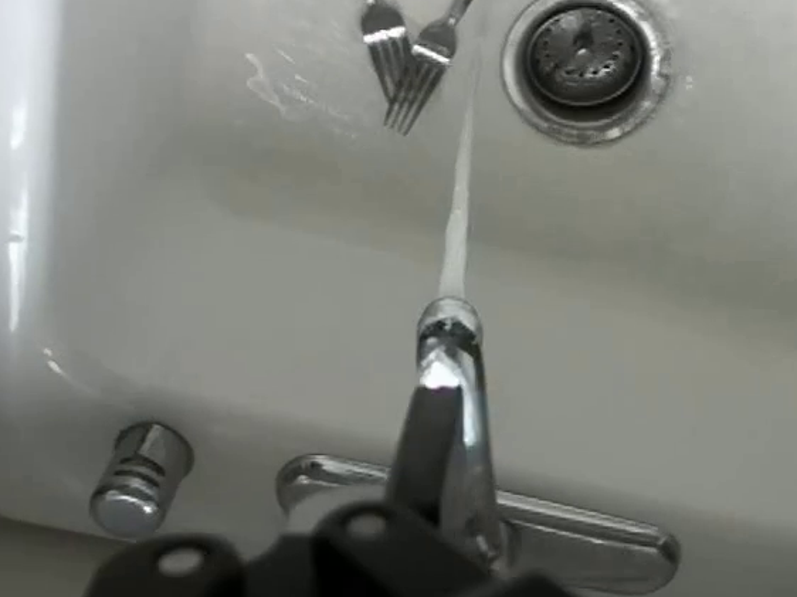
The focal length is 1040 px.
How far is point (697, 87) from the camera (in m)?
0.71
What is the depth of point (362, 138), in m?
0.72
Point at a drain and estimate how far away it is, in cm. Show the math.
Location: (584, 64)
Edges: (502, 64), (667, 64)
Span in pixels = 667 - 502 = 165 px
Physical span ≈ 11.1 cm
Distance from the camera = focal length × physical span / span in pixels = 1040 × 11.1 / 165 = 70.0 cm
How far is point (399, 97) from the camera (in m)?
0.71
